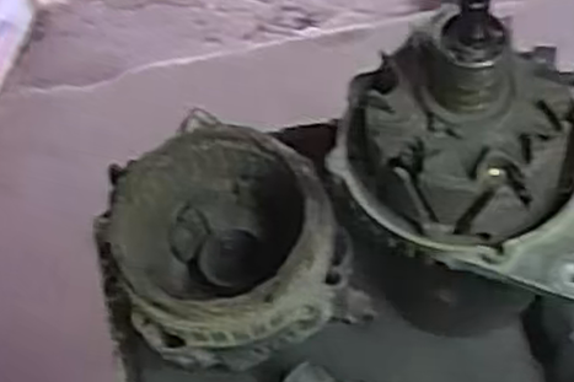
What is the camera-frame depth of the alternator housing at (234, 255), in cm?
57.1
